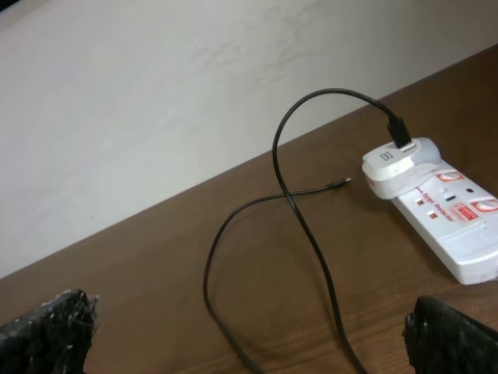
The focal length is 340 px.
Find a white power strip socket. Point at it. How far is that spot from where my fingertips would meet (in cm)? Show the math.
Where the fingertips would meet: at (252, 310), depth ≈ 9.5 cm
White power strip socket: at (476, 233), depth ≈ 25.8 cm
Ahead = object depth - fingertip depth = 25.8 - 9.5 = 16.3 cm
Right of the fingertips ≈ 17.3 cm
Down from the fingertips ≈ 0.1 cm
Straight-line distance = √(ahead² + right² + down²) = √(16.3² + 17.3² + 0.1²) = 23.8 cm
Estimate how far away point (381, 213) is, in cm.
35.9
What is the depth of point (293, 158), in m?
0.556
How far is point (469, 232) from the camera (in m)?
0.261
